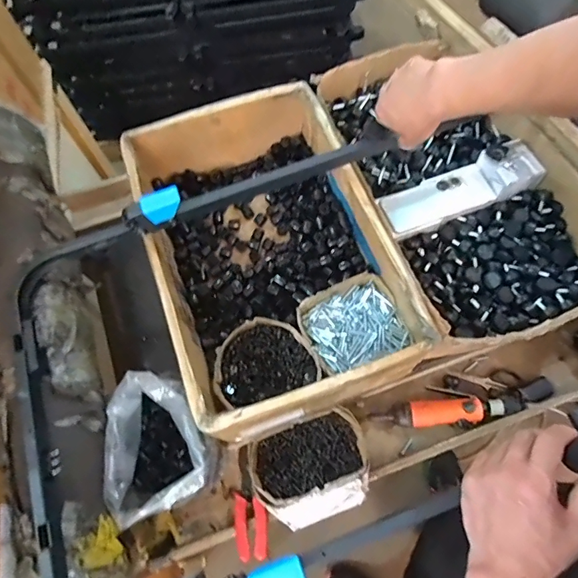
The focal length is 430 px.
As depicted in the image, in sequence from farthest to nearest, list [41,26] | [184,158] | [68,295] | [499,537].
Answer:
1. [41,26]
2. [184,158]
3. [68,295]
4. [499,537]

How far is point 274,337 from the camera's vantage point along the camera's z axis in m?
0.699

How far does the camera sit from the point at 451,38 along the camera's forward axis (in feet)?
2.795

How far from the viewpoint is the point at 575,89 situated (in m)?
0.367

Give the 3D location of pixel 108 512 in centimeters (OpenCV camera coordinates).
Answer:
(-23.0, 28.5, 55.3)

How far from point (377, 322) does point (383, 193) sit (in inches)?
9.78

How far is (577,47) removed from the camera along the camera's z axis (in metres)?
0.355

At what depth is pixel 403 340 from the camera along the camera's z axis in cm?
67.7

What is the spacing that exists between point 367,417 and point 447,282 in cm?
26.6

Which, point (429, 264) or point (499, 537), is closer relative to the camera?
point (499, 537)

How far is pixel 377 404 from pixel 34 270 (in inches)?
22.89

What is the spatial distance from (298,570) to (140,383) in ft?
1.055

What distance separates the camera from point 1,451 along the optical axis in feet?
1.783

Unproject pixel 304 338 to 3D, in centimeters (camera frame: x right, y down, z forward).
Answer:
(2.5, 7.9, 68.8)

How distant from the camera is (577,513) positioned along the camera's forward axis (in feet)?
1.330

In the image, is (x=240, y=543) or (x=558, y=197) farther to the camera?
(x=558, y=197)

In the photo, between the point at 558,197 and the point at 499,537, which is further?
the point at 558,197

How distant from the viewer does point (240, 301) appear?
2.509ft

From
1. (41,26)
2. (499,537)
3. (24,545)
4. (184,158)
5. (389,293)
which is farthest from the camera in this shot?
(41,26)

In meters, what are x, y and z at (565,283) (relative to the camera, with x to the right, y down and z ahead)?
(0.450, -0.009, 0.706)

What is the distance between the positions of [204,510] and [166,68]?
145.7cm

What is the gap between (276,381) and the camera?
677mm

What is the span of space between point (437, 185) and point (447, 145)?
4.49 inches
